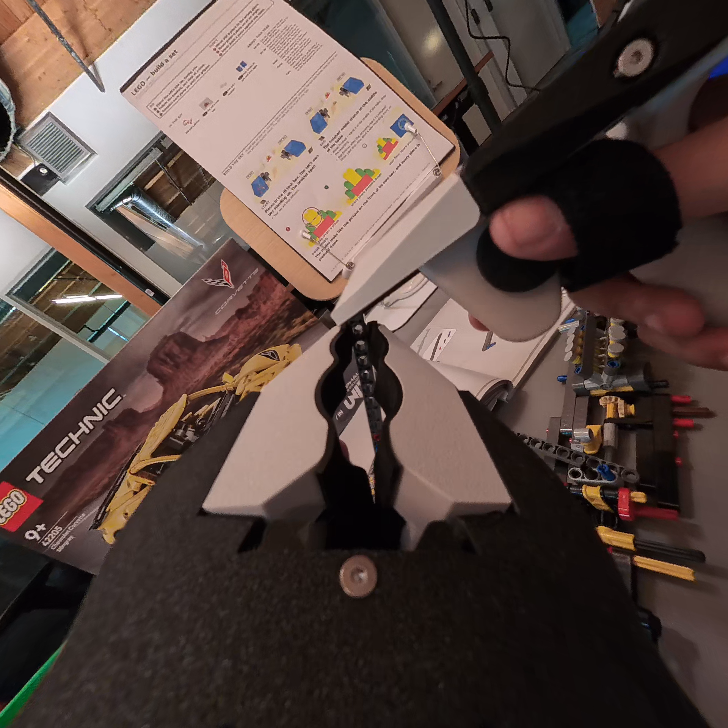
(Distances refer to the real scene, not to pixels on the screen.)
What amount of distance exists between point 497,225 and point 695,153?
1.76 inches

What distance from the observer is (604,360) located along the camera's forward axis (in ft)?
0.656

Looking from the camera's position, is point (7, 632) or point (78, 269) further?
point (78, 269)

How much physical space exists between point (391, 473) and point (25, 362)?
496.6 centimetres

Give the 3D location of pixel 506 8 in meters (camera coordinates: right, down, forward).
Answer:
(1.802, -4.494, 3.865)

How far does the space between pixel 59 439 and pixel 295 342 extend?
262mm

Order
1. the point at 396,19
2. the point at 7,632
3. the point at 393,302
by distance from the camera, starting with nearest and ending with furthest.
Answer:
the point at 393,302 < the point at 7,632 < the point at 396,19

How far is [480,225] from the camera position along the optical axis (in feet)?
0.316

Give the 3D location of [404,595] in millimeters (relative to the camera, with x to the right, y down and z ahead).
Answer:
(6, 36, 47)

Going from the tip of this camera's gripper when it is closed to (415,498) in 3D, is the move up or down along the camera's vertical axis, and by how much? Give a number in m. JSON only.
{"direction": "down", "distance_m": 0.045}

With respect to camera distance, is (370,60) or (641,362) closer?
(641,362)

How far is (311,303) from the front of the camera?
202.8 cm

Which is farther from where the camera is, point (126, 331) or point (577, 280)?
point (126, 331)

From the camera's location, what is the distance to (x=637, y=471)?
17.0 centimetres

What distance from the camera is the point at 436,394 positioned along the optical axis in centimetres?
9.5

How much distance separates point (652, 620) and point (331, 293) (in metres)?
0.439

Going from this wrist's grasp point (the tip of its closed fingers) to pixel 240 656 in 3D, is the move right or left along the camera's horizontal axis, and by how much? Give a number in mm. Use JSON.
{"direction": "left", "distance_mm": 17}

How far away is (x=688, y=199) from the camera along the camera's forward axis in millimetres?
76

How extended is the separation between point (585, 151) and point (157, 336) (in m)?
0.383

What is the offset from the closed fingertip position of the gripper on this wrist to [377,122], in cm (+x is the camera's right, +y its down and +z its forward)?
(2.1, -35.9, 31.9)

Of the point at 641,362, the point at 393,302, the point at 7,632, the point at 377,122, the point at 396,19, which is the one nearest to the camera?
the point at 641,362

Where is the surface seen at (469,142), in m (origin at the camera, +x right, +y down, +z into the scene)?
(0.741, -1.556, 2.144)

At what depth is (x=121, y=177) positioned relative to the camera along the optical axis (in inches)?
119.86

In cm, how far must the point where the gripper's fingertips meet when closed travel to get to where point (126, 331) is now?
486.3

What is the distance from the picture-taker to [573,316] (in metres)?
0.283

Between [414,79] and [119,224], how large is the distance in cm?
385.5

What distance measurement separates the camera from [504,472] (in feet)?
0.234
